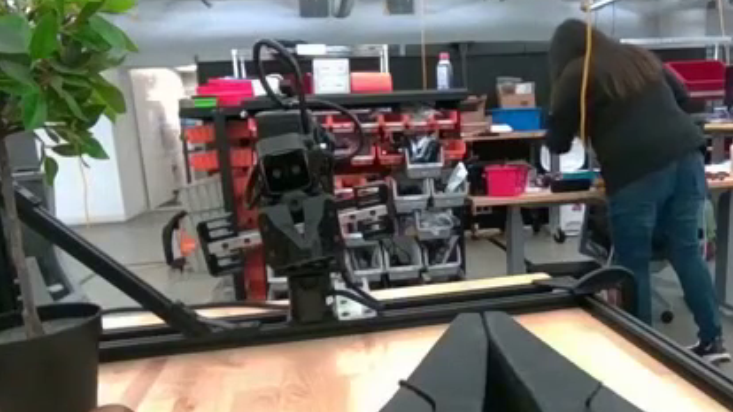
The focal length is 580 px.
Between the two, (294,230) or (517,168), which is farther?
(517,168)

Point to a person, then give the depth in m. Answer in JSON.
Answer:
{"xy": [634, 149], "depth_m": 1.933}

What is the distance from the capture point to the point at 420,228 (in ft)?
7.35

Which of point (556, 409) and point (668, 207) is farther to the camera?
point (668, 207)

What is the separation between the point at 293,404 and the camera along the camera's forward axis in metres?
0.55

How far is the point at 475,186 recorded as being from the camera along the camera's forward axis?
2383 millimetres

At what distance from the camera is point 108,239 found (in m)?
4.65

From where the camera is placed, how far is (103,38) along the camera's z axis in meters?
0.52

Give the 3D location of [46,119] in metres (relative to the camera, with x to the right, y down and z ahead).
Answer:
(-0.257, -0.069, 0.493)

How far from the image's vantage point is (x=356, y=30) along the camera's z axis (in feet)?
16.17

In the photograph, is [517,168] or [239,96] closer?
[517,168]

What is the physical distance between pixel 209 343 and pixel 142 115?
4724mm

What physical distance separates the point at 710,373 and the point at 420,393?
548 millimetres

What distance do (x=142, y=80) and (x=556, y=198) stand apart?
392.6 centimetres

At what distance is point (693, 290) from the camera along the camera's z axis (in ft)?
6.97

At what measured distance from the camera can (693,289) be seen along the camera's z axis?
2124 mm

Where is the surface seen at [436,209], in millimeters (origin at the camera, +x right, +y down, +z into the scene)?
(277, 16, 2210)

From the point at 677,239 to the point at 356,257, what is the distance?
1247 mm
